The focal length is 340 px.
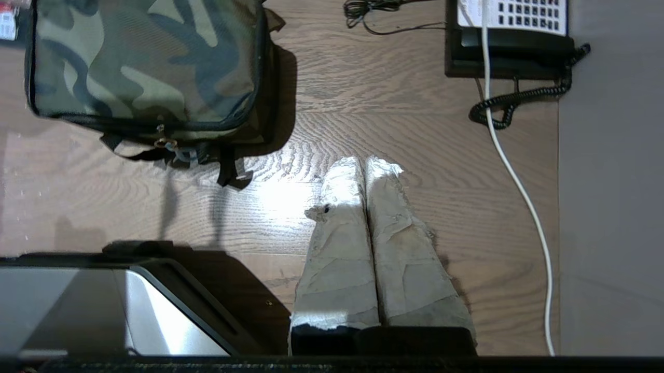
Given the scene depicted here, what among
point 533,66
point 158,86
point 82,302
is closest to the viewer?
point 82,302

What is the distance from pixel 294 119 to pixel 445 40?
327mm

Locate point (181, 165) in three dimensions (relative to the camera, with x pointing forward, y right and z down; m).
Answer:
(0.634, -0.288, -0.045)

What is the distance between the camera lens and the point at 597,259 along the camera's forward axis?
1.734ft

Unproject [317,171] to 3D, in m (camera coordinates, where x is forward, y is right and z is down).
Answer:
(0.629, -0.029, -0.033)

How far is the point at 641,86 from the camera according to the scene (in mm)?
456

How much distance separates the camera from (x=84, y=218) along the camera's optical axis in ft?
2.073

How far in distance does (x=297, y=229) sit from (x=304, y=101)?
243mm

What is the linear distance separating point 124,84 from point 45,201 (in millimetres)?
353

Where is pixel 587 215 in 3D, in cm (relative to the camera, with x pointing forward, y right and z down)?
(55.2, 42.5, 4.5)

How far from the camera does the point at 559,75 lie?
60.0 cm

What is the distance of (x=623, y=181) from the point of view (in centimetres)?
48.1

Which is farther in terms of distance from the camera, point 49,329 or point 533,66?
point 533,66

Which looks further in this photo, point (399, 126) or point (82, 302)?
point (399, 126)

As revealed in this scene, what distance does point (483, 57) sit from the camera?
57.8 centimetres

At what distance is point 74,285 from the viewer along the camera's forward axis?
36.5 centimetres

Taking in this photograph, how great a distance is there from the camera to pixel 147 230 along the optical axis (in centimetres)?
62.8

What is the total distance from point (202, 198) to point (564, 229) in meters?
0.674

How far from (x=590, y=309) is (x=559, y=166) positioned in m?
0.252

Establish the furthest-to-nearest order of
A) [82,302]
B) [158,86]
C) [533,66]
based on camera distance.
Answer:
[533,66]
[158,86]
[82,302]

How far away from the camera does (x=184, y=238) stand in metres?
0.626

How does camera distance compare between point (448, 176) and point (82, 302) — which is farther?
point (448, 176)

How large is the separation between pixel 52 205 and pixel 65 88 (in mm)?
293
